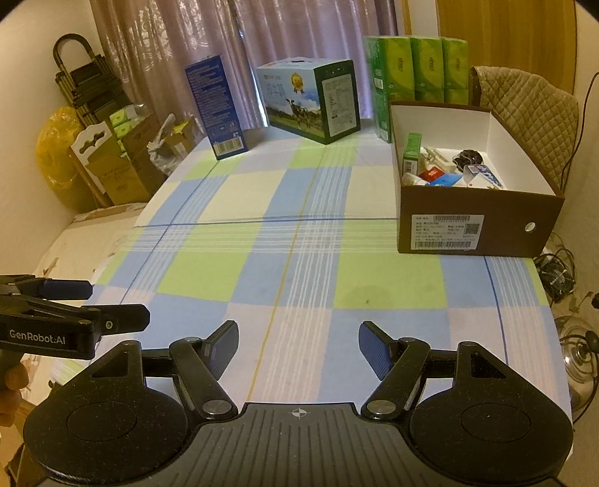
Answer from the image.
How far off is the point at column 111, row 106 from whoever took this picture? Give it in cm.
About 142.9 centimetres
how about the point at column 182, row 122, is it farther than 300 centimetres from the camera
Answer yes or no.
No
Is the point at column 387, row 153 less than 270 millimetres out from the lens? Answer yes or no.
No
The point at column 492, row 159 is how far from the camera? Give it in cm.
About 49.9 centimetres
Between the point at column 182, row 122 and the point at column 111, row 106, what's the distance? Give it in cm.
About 88.3 centimetres
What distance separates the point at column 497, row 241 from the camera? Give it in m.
About 0.327 metres
